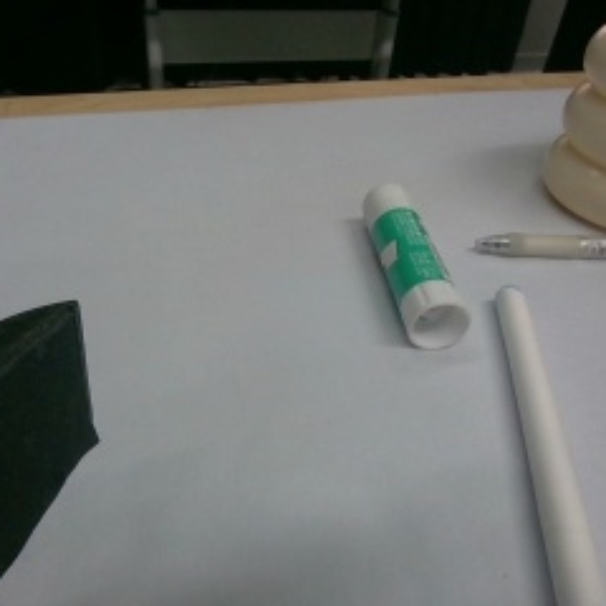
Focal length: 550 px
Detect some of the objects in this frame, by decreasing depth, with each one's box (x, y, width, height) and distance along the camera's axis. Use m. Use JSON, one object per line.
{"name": "green glue stick", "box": [364, 184, 106, 164], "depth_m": 0.215}
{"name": "white stick", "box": [495, 285, 111, 321], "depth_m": 0.156}

